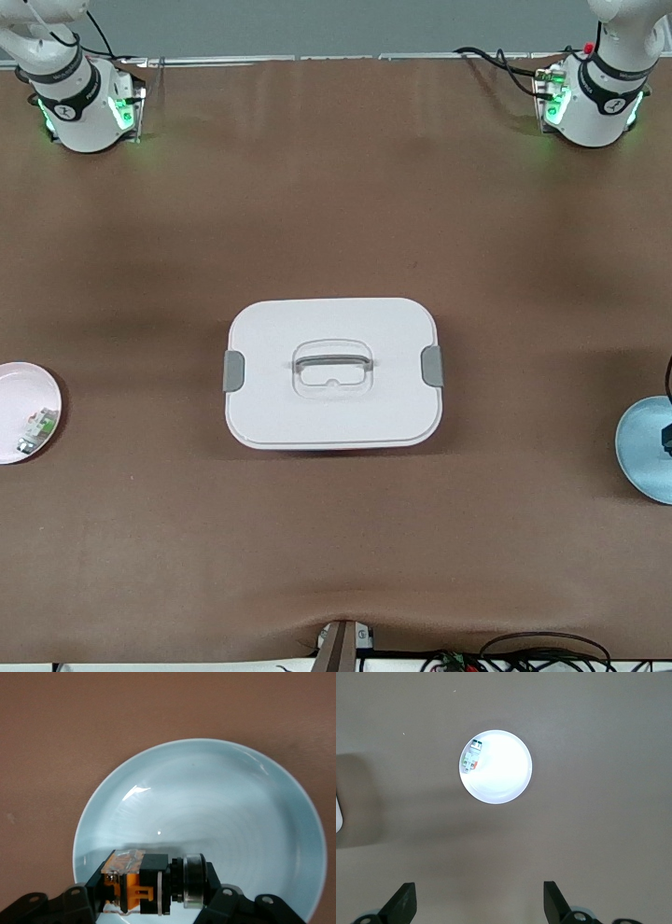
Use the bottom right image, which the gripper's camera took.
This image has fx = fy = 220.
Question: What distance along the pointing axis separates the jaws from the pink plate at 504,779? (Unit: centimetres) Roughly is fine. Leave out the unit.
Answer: 42

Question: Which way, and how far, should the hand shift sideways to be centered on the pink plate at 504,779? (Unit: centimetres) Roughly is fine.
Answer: 4 to the right

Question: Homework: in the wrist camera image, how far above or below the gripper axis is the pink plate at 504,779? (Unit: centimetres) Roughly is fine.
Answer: 9 up

